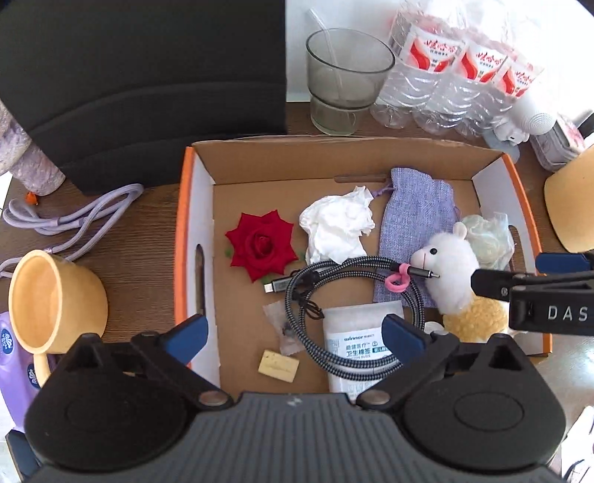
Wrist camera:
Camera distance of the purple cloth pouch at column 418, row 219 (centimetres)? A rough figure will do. Around 25 centimetres
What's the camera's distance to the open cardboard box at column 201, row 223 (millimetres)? Around 223 millimetres
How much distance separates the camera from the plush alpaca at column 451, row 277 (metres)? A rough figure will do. Around 0.20 metres
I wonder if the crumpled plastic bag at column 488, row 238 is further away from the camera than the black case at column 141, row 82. Yep
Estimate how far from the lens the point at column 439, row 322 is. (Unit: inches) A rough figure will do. Around 9 inches
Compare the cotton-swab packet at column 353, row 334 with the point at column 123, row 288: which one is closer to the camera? The cotton-swab packet at column 353, row 334
